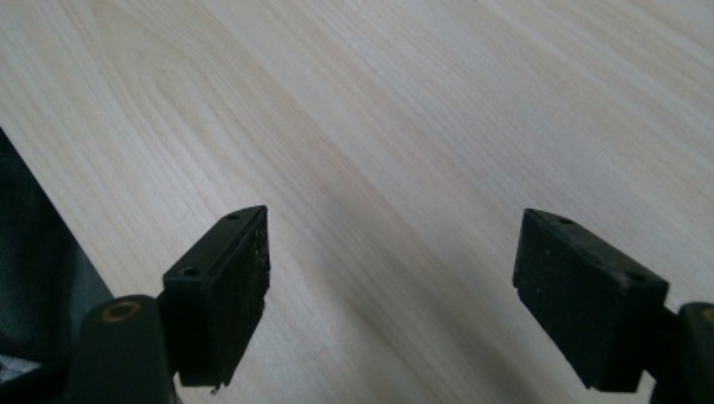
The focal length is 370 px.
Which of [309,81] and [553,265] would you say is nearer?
[553,265]

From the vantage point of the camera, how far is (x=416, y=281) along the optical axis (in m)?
0.133

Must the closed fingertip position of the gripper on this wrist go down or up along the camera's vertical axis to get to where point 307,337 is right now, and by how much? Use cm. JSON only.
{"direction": "down", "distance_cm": 4.4}

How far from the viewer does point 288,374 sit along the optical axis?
0.134 meters

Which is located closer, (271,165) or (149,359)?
(149,359)

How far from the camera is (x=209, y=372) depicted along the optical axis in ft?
0.220

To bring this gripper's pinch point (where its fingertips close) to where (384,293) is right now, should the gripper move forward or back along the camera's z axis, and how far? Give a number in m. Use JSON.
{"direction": "forward", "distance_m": 0.021}

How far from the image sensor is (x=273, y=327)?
0.137 m

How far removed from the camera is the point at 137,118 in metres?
0.157

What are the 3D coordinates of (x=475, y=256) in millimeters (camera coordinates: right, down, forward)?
(43, 20, 131)

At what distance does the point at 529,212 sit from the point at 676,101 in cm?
9.0

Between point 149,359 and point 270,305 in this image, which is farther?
point 270,305

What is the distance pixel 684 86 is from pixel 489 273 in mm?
96

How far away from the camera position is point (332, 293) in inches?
5.36

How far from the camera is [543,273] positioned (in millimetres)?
85

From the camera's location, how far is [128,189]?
0.153m

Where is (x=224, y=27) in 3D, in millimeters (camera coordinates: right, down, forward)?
(-57, -75, 158)

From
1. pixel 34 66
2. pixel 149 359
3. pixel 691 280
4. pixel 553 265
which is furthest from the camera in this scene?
pixel 34 66

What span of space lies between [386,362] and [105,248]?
0.123 metres

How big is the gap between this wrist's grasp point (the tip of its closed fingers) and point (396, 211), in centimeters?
2.6

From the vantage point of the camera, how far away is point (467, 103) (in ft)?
0.456

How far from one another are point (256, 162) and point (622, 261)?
0.123 m

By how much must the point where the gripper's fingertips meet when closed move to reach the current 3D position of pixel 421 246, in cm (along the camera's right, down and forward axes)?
(1.5, 1.0, 2.2)

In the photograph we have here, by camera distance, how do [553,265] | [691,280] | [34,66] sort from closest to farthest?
1. [553,265]
2. [691,280]
3. [34,66]

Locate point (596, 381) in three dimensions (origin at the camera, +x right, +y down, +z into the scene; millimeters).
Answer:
(45, 34, 68)

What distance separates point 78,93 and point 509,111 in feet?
0.606

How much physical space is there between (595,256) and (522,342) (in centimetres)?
6.9
